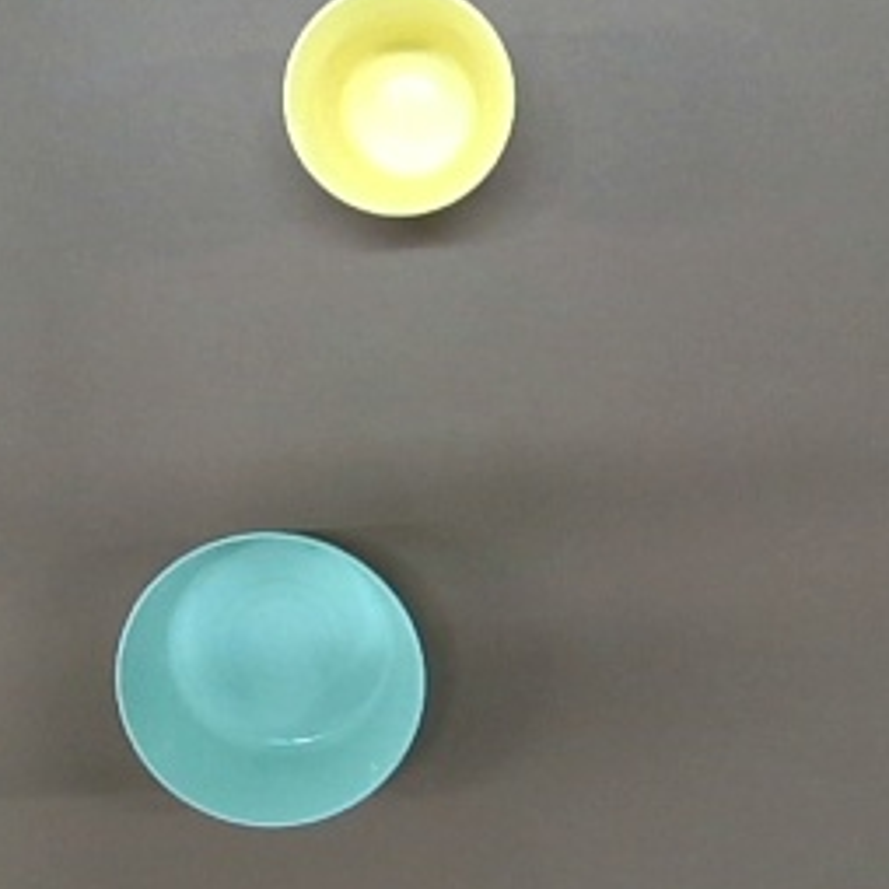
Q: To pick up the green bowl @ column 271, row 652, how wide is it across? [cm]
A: That'd be about 12.4 cm.
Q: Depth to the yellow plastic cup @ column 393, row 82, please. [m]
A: 0.526 m or so.
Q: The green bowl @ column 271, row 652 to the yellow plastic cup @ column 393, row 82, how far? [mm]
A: About 239 mm, straight-line.
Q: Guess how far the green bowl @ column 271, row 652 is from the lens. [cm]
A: About 57.4 cm.
